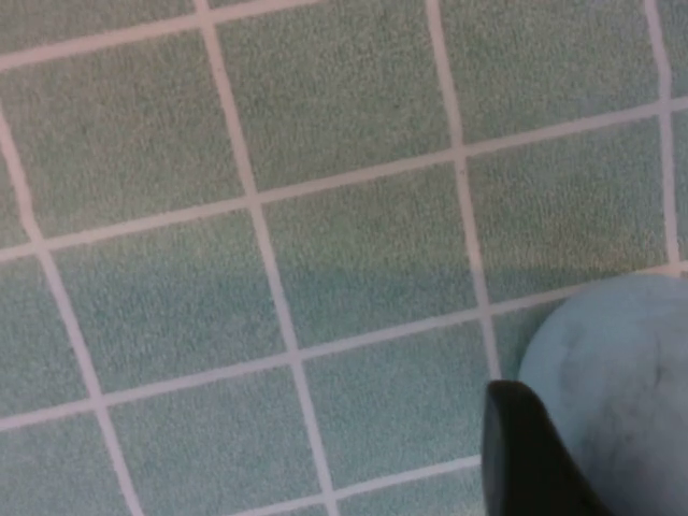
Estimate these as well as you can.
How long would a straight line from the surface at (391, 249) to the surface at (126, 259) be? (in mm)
That's roughly 70 mm.
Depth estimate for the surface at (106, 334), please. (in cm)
About 17.5 cm.
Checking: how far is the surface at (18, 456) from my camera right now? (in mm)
Close to 180 mm.
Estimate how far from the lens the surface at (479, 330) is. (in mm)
It's 183 mm away.
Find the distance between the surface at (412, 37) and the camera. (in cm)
The camera is 16.7 cm from the surface at (412, 37).
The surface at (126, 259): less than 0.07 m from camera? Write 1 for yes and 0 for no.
0
